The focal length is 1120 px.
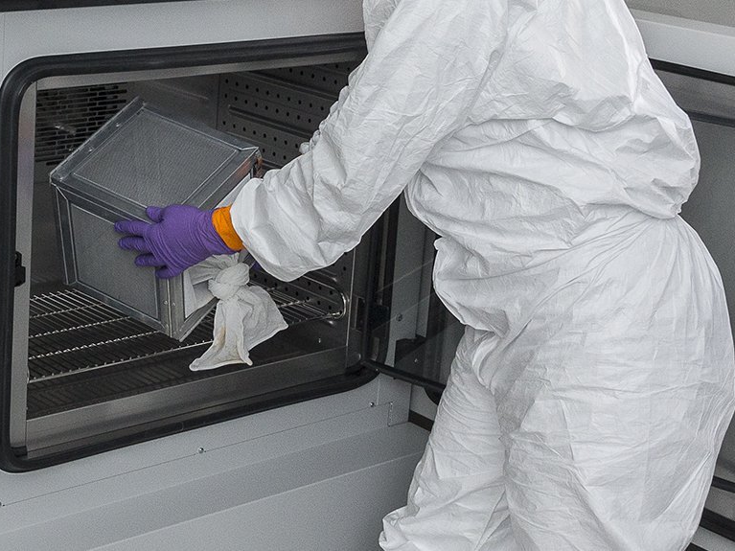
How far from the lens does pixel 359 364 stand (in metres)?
2.10

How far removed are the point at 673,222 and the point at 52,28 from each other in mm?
903

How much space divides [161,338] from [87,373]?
0.62 feet

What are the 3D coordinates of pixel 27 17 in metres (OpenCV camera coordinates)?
(-0.44, -0.33, 1.44)

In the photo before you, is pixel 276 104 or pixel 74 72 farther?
pixel 276 104

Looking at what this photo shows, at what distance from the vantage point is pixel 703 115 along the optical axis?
162 cm

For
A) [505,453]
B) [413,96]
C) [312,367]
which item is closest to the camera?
[413,96]

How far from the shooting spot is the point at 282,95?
6.94 feet

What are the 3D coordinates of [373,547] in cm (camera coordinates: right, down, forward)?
(1, 52, 215)

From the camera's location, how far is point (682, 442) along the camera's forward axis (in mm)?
1607

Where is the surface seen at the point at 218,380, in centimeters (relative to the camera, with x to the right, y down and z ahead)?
(-26, 18, 194)

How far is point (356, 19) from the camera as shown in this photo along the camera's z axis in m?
1.81

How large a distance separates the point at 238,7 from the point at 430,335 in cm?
73

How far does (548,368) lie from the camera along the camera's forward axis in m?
1.56

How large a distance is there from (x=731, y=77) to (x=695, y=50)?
0.08 meters

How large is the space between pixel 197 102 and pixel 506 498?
3.26 feet

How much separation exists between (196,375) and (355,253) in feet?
1.20

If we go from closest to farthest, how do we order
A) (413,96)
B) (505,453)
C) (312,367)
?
(413,96) < (505,453) < (312,367)

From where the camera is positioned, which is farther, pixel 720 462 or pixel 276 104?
pixel 276 104

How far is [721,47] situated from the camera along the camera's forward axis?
1623 mm

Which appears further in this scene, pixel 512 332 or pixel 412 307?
pixel 412 307

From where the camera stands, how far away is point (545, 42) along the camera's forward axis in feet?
4.74

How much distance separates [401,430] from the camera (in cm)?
227
